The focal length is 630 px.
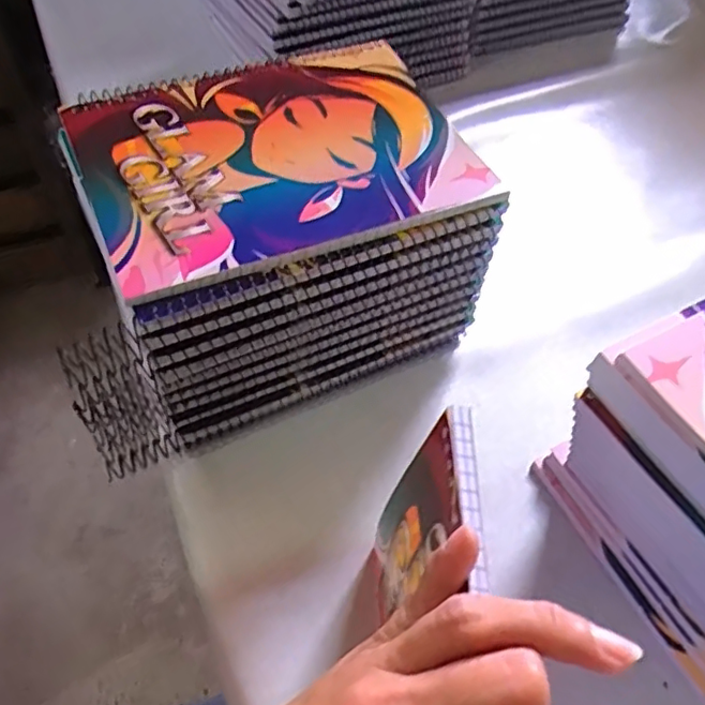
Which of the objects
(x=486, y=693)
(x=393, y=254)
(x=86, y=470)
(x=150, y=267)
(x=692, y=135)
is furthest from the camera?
(x=86, y=470)

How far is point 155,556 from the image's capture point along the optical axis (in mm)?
1134

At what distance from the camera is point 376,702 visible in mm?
169

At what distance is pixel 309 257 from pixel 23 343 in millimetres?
1284

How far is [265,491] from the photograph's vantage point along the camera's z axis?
363mm

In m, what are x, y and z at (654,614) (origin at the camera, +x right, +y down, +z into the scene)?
(0.156, 0.135, 0.325)

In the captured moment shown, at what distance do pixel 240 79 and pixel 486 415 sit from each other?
0.247m

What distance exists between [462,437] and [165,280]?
146 millimetres

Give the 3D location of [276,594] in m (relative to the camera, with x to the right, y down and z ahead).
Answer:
(-0.039, 0.124, 0.324)

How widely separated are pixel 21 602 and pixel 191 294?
99.7cm

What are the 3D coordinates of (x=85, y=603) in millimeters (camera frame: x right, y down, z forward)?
(-454, 426, 1070)

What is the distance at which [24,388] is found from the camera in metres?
1.342

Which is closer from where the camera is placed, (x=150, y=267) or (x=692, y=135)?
(x=150, y=267)

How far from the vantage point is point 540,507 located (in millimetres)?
362

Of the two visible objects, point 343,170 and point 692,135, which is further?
point 692,135

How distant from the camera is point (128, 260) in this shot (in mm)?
278

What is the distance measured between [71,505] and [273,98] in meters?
1.139

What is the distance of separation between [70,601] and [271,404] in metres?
0.908

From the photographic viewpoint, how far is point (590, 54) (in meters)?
0.650

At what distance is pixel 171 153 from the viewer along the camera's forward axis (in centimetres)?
32.5

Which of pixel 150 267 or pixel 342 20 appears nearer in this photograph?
pixel 150 267

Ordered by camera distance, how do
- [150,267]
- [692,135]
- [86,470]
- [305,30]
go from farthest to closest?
1. [86,470]
2. [692,135]
3. [305,30]
4. [150,267]

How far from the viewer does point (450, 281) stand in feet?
1.181
